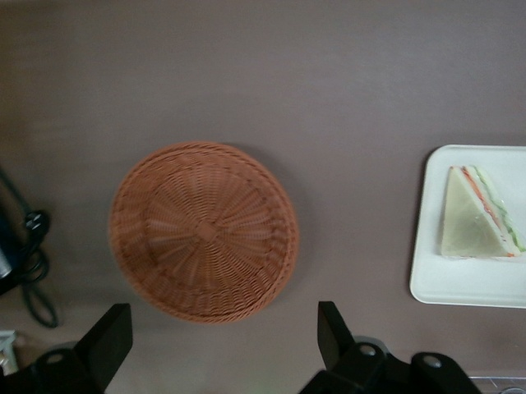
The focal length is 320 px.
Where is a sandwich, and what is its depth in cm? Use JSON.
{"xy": [477, 230], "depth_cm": 49.9}
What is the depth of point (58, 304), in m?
0.597
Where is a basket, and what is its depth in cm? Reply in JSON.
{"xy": [203, 225], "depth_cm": 52.2}
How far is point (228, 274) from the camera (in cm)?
53.9
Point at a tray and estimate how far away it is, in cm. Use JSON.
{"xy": [485, 282], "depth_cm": 53.4}
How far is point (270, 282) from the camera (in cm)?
50.7
